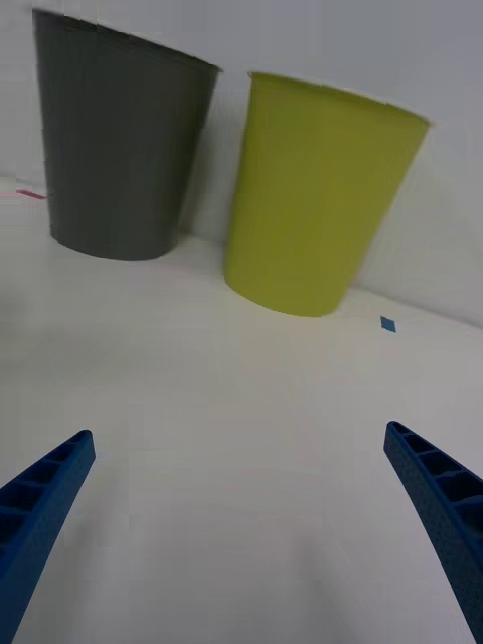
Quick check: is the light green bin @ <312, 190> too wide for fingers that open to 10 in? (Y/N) N
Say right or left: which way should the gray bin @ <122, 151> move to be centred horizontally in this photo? Right
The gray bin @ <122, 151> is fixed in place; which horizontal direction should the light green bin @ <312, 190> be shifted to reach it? Left
